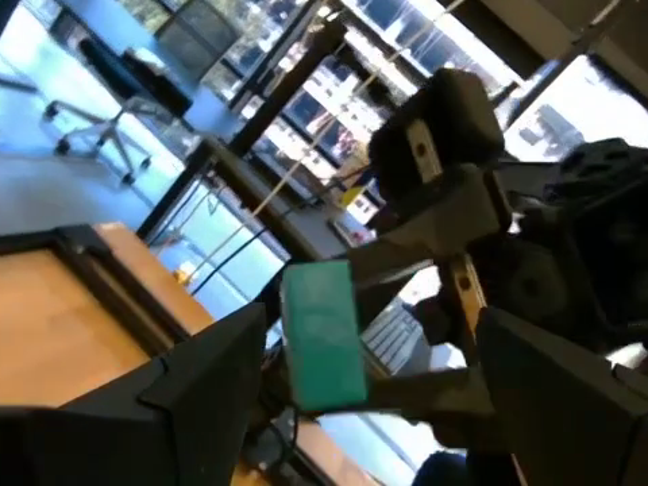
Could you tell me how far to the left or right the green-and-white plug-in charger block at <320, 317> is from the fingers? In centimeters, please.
left by 1.2 centimeters
